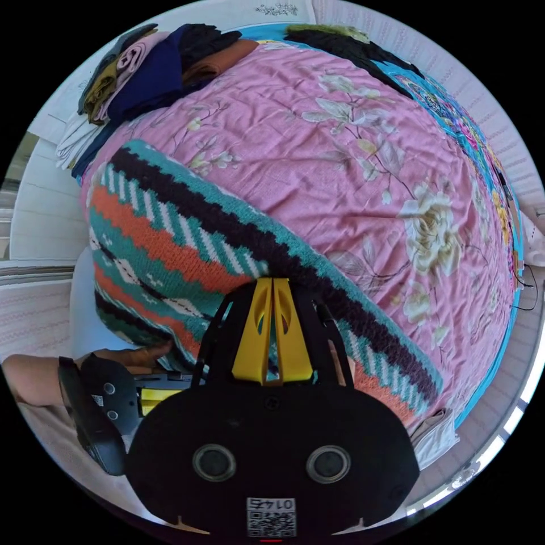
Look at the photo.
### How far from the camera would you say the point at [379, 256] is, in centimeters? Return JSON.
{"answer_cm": 17.8}

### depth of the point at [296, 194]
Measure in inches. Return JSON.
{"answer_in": 7.1}

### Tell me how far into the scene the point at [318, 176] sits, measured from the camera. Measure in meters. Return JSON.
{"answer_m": 0.178}

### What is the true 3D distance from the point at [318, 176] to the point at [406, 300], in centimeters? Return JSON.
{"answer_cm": 20.7}

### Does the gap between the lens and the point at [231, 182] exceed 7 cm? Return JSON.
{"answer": true}

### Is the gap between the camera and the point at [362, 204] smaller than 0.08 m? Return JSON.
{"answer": false}

